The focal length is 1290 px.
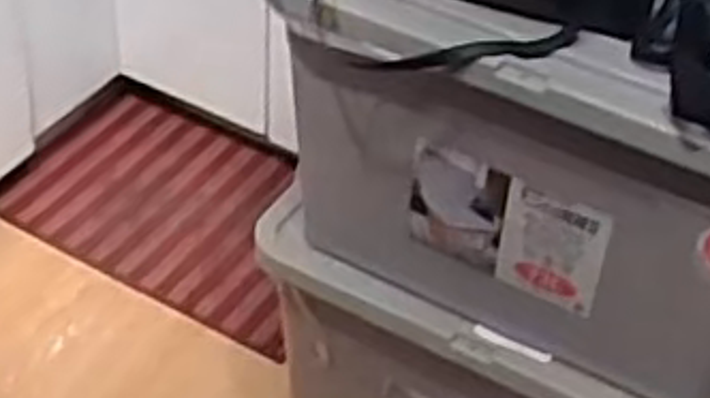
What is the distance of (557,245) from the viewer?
133.0 cm

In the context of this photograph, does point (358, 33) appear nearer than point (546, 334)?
Yes

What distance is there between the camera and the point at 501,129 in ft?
4.106

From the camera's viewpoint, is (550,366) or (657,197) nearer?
(657,197)

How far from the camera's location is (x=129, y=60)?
216.0cm

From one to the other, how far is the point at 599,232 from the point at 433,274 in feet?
0.797

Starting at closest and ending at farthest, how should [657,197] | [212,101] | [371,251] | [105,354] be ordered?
[657,197] → [371,251] → [105,354] → [212,101]

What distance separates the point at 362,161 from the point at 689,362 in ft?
1.317

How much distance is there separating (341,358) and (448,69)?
50.5 centimetres

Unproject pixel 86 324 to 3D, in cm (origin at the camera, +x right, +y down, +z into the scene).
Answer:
(-41.0, 19.1, 196.9)

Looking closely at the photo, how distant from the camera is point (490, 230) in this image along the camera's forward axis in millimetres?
1369

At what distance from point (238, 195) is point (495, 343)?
34.31 inches

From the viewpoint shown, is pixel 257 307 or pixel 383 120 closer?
pixel 383 120

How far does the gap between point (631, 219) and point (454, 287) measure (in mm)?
272

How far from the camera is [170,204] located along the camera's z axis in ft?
7.158

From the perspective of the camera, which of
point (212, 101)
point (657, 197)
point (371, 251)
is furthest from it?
point (212, 101)

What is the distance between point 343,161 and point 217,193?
83.4 centimetres

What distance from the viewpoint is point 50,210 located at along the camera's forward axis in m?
2.127

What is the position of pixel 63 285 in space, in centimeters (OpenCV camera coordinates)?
(-45.9, 13.6, 202.1)

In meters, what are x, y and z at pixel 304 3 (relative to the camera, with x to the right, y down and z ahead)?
(-0.050, -0.194, 1.278)

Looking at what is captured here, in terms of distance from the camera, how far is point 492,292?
143.9 cm

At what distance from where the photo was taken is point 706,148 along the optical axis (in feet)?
3.723

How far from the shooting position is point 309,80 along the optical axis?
136.5cm
